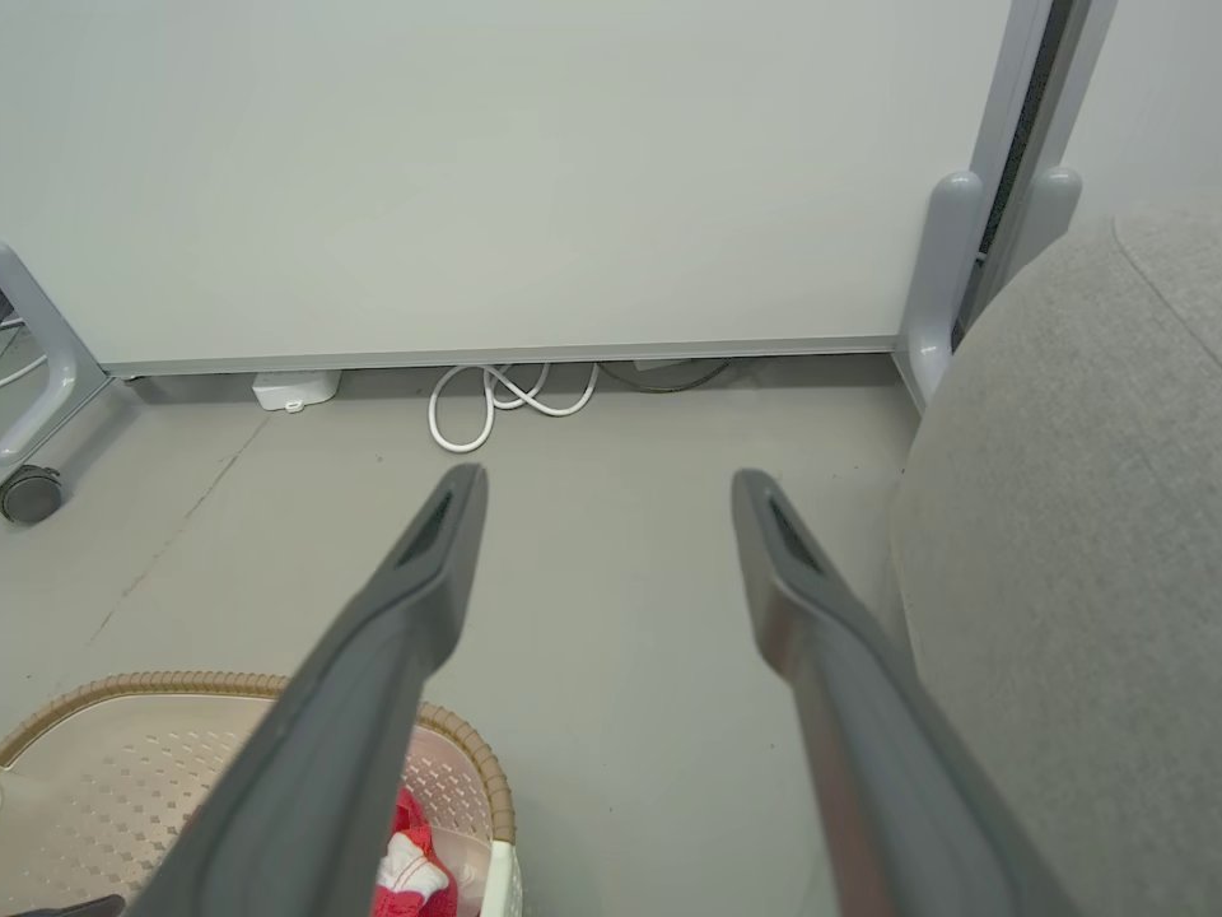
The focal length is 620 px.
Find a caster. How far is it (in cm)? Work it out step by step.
Pixel: (28, 492)
Endpoints: (6, 518), (55, 470)
Apparent span = √((55 − 6)² + (518 − 470)²) = 69 px
Actual span ≈ 6.8 cm
Distance from the camera = focal length × actual span / apparent span = 620 × 6.8 / 69 = 61.1 cm
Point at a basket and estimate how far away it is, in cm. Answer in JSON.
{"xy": [96, 778], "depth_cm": 35.2}
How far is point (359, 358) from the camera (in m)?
0.71
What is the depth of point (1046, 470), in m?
0.23
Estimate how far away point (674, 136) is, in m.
0.52
